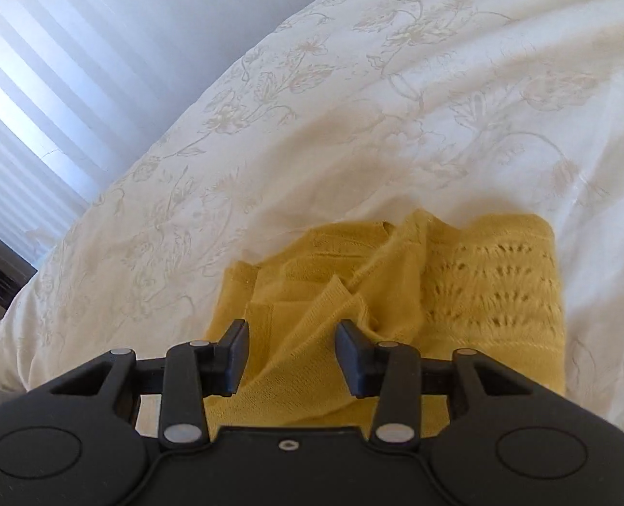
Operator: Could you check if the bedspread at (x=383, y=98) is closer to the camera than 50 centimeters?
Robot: Yep.
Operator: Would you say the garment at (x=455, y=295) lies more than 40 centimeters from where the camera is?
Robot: Nope.
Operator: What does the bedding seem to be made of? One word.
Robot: Fabric
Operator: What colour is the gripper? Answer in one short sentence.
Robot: The gripper is black.
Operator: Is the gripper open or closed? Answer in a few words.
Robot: It is open.
